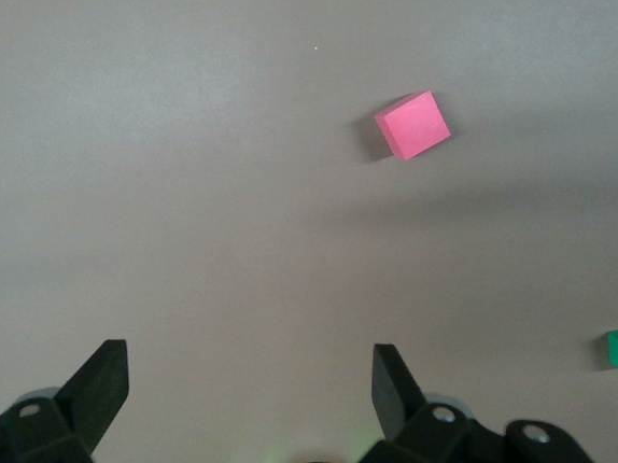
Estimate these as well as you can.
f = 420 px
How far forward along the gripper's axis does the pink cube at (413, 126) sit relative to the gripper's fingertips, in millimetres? 334mm ahead.
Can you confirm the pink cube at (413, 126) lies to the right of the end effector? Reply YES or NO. YES.
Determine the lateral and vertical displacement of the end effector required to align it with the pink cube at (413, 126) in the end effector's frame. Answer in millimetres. The gripper should go 169mm right and 130mm up.
